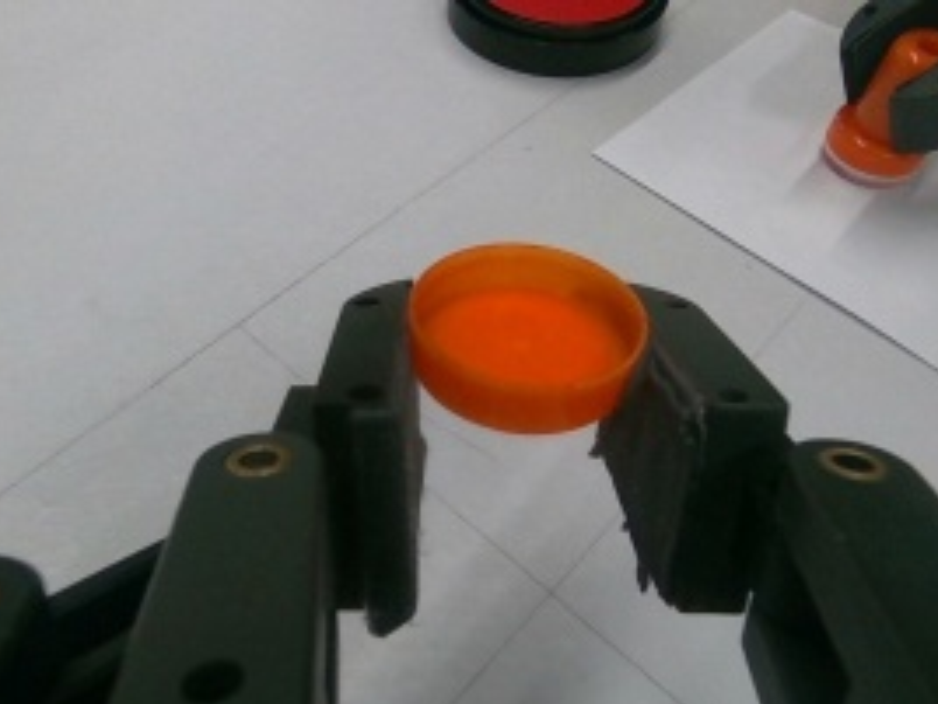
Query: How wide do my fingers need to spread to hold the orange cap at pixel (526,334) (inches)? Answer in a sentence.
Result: The orange cap at pixel (526,334) is roughly 1.2 inches across.
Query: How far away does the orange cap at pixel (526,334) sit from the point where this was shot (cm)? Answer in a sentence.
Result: The orange cap at pixel (526,334) has a depth from the camera of 10.5 centimetres.
